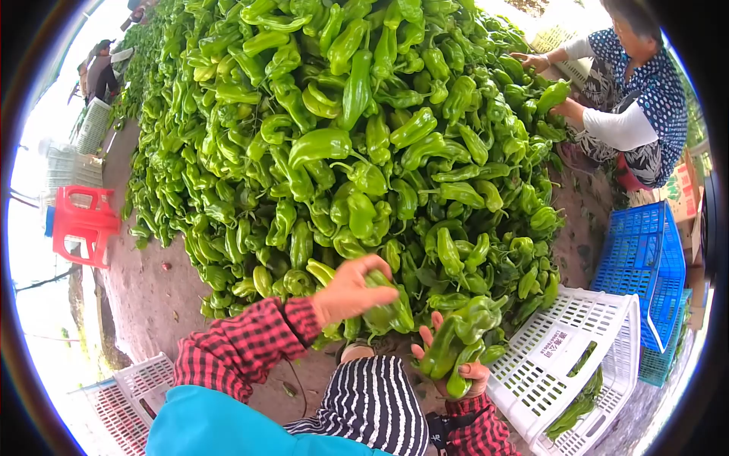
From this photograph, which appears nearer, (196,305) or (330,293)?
(330,293)

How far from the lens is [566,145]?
540 millimetres

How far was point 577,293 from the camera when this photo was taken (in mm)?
422

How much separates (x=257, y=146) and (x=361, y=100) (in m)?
0.22

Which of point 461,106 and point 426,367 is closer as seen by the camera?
point 426,367

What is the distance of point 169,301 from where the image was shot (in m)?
0.66

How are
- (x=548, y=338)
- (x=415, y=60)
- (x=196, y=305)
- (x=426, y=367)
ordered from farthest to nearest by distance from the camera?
(x=196, y=305)
(x=548, y=338)
(x=415, y=60)
(x=426, y=367)

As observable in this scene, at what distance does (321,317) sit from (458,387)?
0.21m

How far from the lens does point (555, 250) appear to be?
0.56m

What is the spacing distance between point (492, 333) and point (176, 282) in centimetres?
107.1

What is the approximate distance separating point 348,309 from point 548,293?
1.914 feet

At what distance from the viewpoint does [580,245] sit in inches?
21.33

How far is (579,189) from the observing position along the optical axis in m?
0.56

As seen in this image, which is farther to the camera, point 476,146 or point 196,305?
point 196,305

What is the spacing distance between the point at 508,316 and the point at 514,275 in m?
0.14

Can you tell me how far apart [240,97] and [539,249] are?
31.20 inches

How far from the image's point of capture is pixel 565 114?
1.587ft

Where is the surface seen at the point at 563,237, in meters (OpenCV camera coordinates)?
(0.644, 0.024, 0.550)

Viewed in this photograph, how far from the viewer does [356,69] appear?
0.31 metres

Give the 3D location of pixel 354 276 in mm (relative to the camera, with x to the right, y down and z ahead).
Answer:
(-13, 59, 293)

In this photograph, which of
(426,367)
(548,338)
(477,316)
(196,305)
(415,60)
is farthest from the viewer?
(196,305)

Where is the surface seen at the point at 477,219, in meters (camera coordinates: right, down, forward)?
(0.304, -0.028, 0.575)

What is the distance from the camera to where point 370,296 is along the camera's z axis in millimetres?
282
